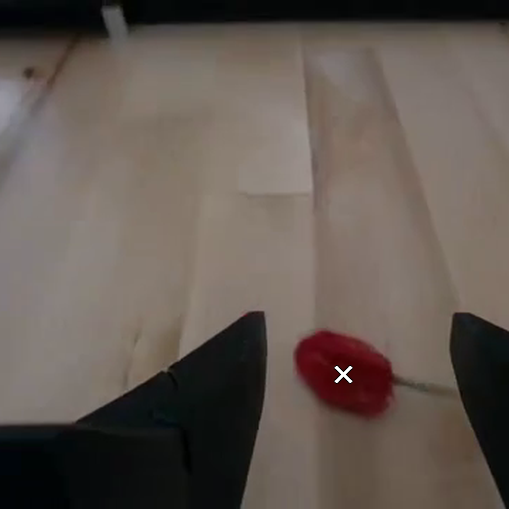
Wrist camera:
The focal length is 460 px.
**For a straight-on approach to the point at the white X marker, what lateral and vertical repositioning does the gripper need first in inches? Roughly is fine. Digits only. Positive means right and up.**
(0, -1)

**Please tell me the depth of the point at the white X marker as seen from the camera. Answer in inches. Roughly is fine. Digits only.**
5

